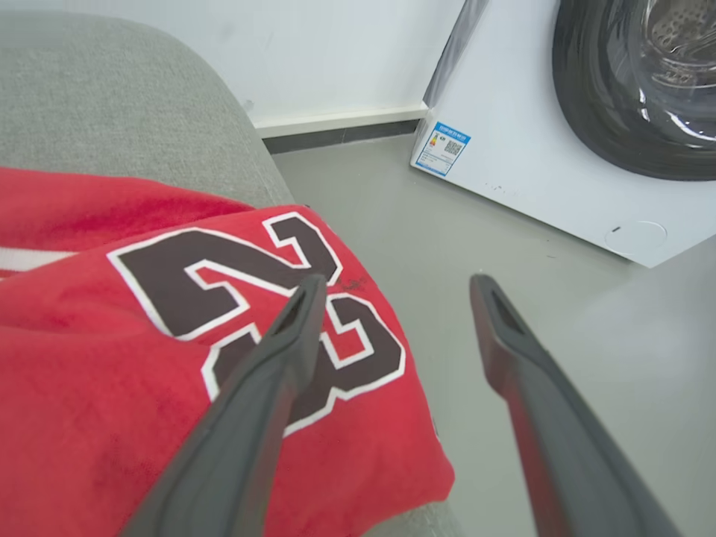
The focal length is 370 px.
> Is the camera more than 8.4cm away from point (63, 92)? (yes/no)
yes
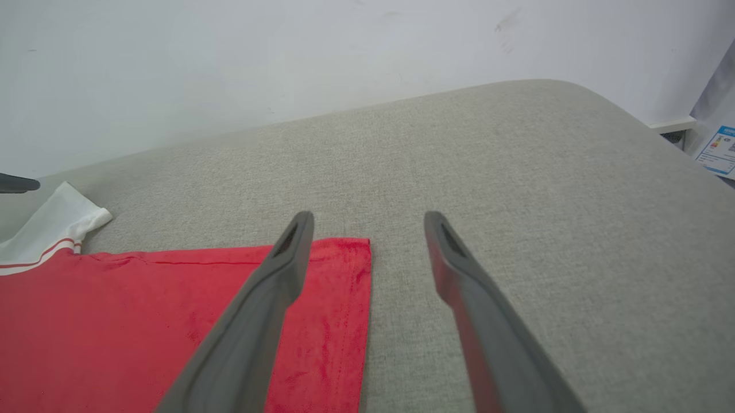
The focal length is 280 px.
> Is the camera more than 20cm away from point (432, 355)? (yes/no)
no
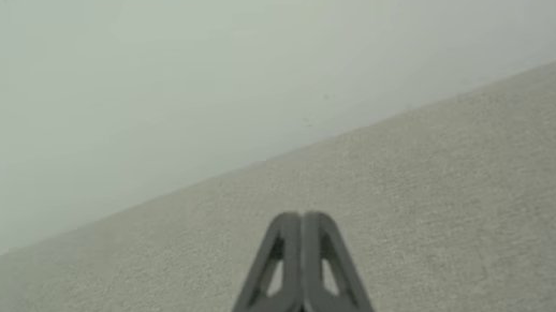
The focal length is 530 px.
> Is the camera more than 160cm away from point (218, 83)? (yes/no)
no
